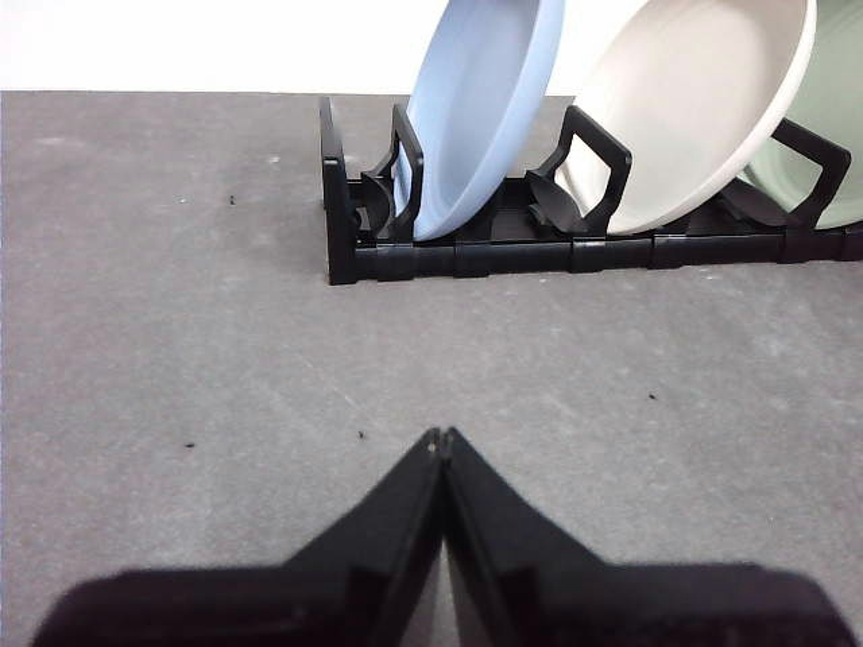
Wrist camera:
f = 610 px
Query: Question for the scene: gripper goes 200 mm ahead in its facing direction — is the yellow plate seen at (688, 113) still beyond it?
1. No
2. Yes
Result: 2.
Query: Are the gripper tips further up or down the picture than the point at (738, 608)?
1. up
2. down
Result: 1.
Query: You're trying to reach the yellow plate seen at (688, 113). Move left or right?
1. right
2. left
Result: 1.
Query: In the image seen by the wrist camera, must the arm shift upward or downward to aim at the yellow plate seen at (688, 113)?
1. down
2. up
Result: 2.
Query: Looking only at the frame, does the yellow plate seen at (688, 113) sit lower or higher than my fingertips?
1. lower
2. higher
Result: 2.
